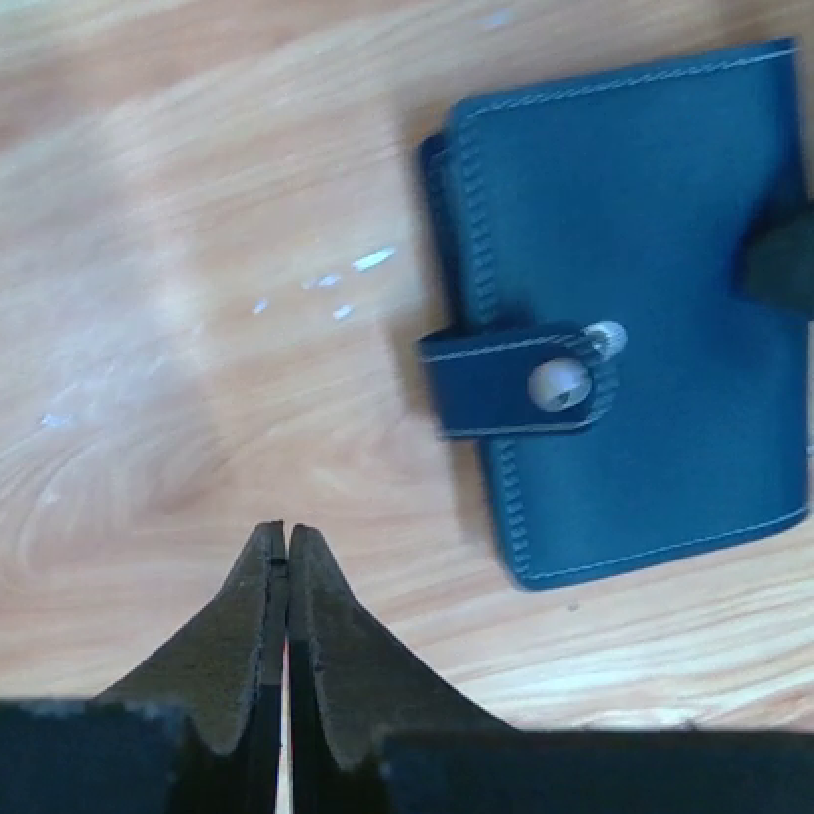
Could you tell me the width of the card holder at (620, 377)?
1. 195 mm
2. 67 mm
3. 96 mm
4. 137 mm
Answer: 2. 67 mm
So how far away from us is the card holder at (620, 377) in this picture?
1. 182 mm
2. 307 mm
3. 519 mm
Answer: 1. 182 mm
